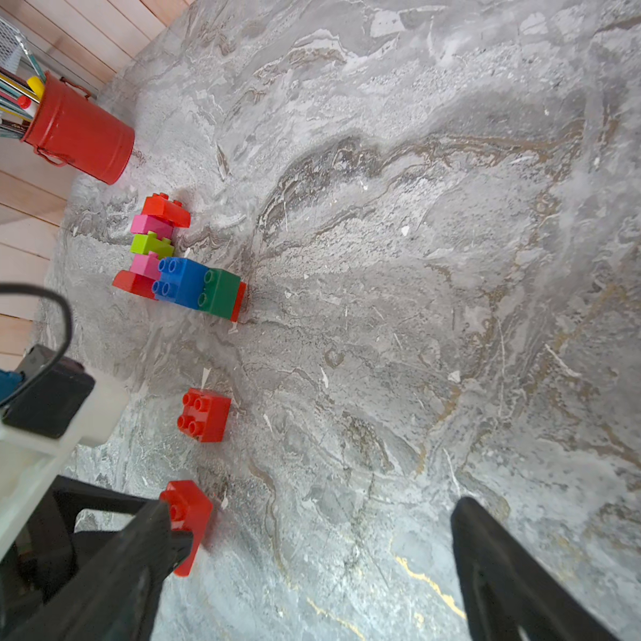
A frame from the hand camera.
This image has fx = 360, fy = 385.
**Question:** From the camera's perspective, if the gripper moves sideways to knock the blue brick at x=179, y=286 aside, is the gripper side closest to the blue brick at x=179, y=286 its right or left?
**Answer:** Left

**Question:** To move the dark green brick at x=218, y=297 farther from the frame's centre, would a left or right pan of the camera help?
**Answer:** Right

